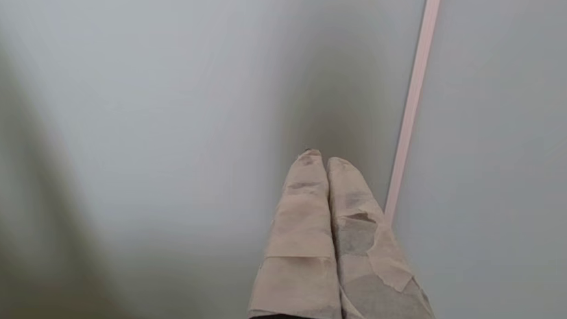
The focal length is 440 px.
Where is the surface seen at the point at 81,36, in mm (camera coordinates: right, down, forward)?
(-209, -127, 465)

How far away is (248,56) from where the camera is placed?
47.2 cm

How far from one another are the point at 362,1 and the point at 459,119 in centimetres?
17.8

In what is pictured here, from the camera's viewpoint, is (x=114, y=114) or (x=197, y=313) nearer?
(x=114, y=114)

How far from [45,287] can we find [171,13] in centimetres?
51.5

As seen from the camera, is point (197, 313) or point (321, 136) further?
point (197, 313)

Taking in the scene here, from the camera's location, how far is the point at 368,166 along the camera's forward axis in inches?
21.42

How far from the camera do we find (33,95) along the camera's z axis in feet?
1.651

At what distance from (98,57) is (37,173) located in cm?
19.5

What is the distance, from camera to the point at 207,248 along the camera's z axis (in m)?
0.635

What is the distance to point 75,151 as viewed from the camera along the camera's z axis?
0.545m

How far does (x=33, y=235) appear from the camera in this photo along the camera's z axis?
2.068 ft

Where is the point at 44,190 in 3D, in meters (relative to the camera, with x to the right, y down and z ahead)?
(-0.318, 0.041, 0.581)

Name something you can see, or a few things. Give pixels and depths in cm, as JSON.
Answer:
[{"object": "slim vertical bar", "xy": [418, 83], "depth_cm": 48.2}]

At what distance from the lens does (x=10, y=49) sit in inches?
18.66

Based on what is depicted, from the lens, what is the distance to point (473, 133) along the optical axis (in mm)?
518

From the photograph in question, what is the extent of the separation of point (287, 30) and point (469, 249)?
0.408 metres
